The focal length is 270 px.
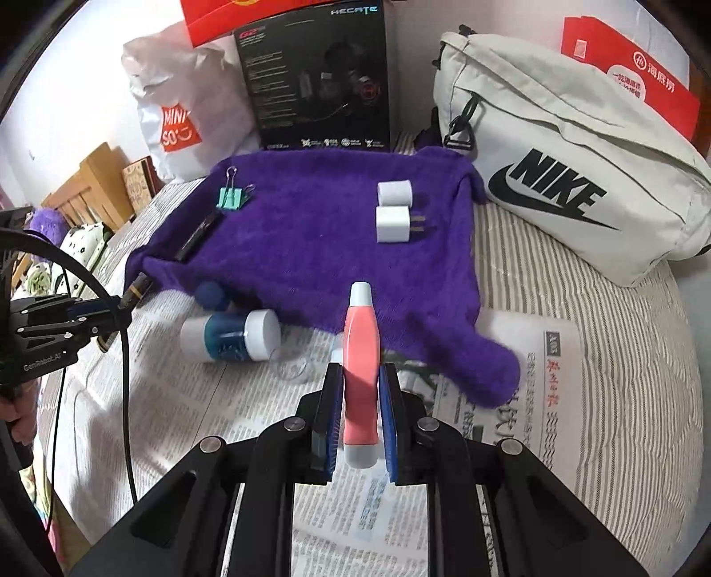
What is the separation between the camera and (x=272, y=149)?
1.245 ft

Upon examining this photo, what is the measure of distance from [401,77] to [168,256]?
1.352ft

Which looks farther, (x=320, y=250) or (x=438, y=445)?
(x=320, y=250)

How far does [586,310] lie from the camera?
7.49 inches

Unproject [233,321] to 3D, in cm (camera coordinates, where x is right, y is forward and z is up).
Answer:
(-9.0, 17.6, -1.3)

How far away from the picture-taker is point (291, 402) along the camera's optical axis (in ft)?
0.578

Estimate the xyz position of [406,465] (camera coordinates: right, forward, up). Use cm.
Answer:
(1.2, 6.3, -4.4)

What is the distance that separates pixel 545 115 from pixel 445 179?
0.135m

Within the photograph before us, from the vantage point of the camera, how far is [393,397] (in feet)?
0.301

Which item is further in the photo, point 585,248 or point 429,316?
point 585,248

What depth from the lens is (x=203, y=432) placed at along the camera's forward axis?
16.3 cm

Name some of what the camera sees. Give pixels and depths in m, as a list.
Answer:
- Nike bag (573, 165): 0.165 m

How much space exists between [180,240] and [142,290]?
118 millimetres

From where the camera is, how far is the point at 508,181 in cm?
22.7

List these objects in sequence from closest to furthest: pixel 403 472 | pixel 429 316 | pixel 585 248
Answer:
1. pixel 403 472
2. pixel 429 316
3. pixel 585 248

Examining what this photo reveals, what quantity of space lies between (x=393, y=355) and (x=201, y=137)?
0.400 metres

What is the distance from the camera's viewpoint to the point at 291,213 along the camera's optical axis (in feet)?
0.924

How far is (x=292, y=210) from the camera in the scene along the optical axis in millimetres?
286
